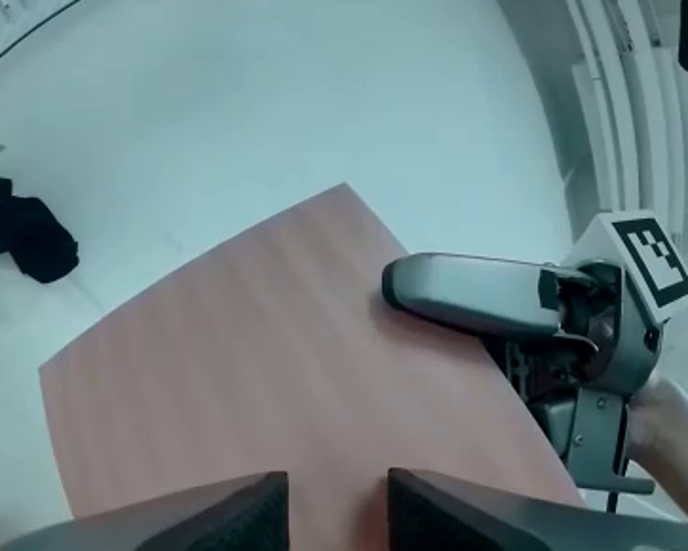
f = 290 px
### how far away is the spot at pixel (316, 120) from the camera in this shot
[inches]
Looks like 26.7 inches.

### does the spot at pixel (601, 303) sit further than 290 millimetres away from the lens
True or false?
false

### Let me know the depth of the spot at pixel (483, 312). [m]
Roughly 0.113 metres.

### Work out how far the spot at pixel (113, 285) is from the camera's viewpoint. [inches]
Estimated at 19.3 inches.

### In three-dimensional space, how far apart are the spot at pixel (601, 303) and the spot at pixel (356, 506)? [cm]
Somewhere around 15.3 centimetres.

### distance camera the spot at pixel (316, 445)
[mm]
104 millimetres.

